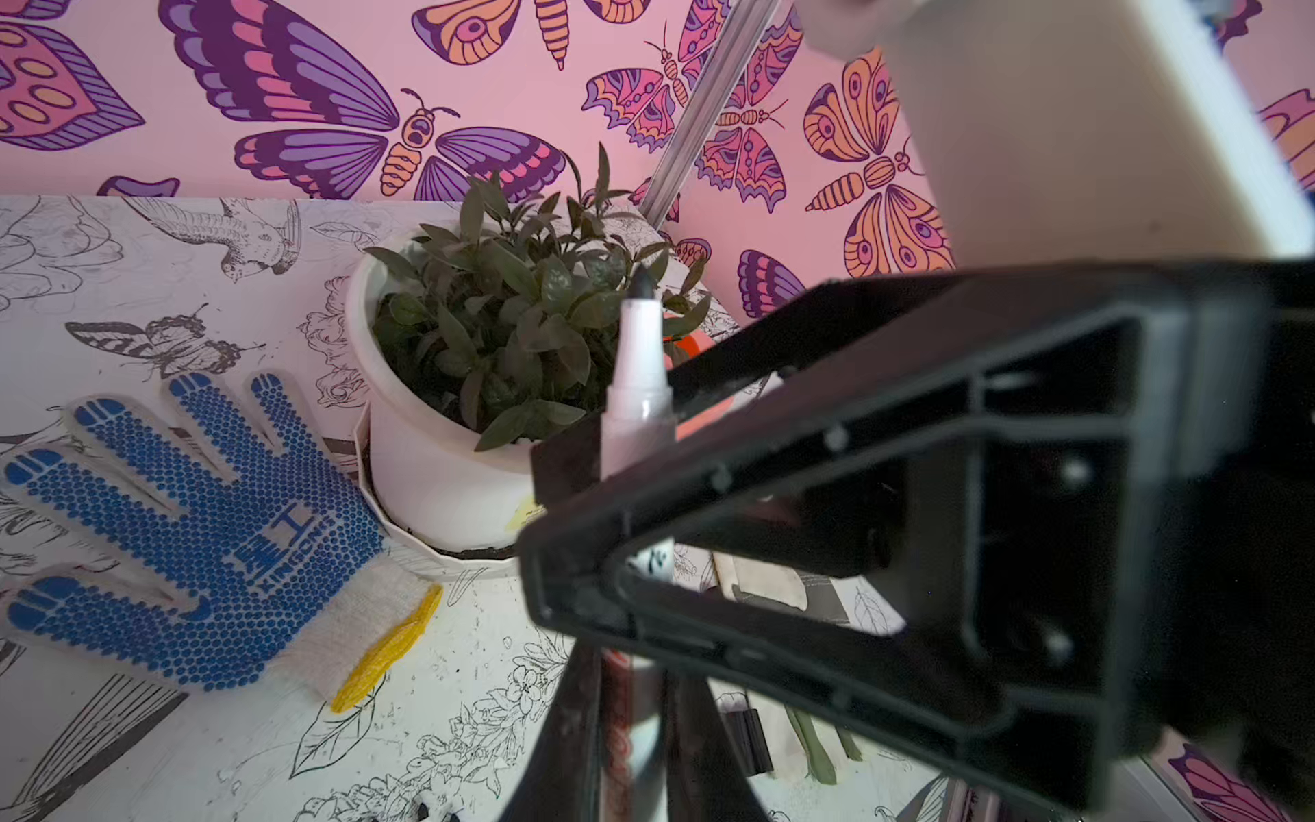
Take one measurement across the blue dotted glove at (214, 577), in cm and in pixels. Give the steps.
Physical size: about 15.4 cm
Edges: (200, 688), (238, 402)
Size in pixels = sqrt((238 - 200)^2 + (688 - 402)^2) = 289 px
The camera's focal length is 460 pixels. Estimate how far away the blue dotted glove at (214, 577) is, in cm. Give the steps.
Distance from the camera = focal length * physical size / size in pixels = 460 * 15.4 / 289 = 24.5 cm
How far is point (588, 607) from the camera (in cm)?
6.8
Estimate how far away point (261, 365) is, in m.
0.322
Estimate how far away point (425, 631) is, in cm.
27.4
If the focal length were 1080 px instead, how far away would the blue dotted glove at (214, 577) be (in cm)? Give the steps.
Distance from the camera = focal length * physical size / size in pixels = 1080 * 15.4 / 289 = 57.6 cm
